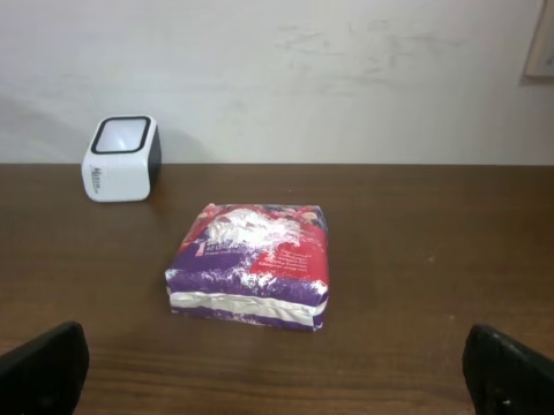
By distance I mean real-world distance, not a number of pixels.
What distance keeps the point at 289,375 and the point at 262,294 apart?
6.3 cm

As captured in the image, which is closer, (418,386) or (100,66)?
(418,386)

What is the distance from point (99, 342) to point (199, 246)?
0.114 m

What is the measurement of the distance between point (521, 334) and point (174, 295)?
0.947ft

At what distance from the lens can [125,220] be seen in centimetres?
47.6

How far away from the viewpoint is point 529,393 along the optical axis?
72mm

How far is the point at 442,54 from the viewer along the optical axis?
53.7 centimetres

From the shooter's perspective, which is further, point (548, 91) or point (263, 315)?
point (548, 91)

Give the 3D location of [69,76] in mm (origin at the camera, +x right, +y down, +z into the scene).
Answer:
(-326, -206, 578)

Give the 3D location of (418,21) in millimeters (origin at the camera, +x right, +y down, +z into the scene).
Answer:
(196, -258, 517)

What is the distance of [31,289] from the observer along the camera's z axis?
14.33 inches

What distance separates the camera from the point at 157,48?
0.553 meters

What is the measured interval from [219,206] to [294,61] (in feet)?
0.958

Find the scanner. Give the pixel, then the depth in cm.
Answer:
(121,158), 49.8 cm

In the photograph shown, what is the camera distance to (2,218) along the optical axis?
1.597 ft

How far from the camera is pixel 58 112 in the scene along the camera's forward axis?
60.8cm

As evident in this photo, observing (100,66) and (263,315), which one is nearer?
(263,315)

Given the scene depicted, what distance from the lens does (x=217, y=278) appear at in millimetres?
299
